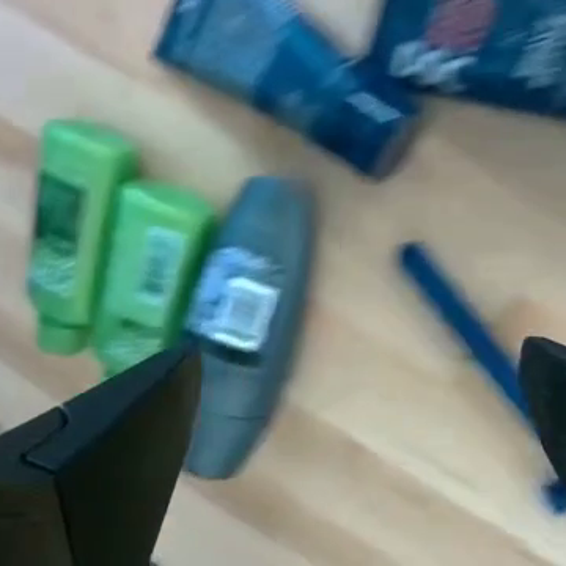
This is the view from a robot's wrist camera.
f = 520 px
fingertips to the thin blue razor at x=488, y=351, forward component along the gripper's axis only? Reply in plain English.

The gripper's remaining advance to be level with the thin blue razor at x=488, y=351 is 6.3 centimetres.

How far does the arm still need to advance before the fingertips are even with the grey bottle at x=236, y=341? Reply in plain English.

In the pointing direction, the distance still to close between the jaws and the grey bottle at x=236, y=341 is 6.8 centimetres.

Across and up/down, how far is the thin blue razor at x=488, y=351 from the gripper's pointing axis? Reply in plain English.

The alignment correction needed for the thin blue razor at x=488, y=351 in the gripper's frame is 4.6 centimetres to the right and 2.9 centimetres down.

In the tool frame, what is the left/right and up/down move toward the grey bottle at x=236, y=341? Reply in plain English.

The alignment correction needed for the grey bottle at x=236, y=341 in gripper coordinates is 4.2 centimetres to the left and 2.8 centimetres down.

